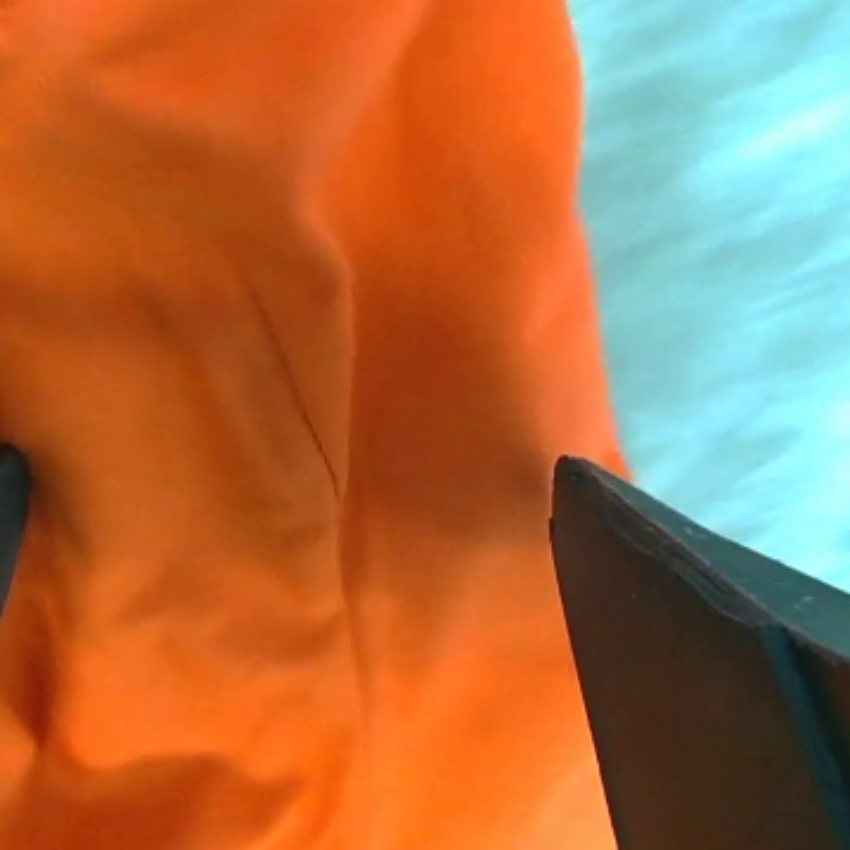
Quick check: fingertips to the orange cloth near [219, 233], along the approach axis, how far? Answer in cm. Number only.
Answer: 1.7
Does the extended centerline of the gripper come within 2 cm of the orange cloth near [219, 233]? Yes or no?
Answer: No.
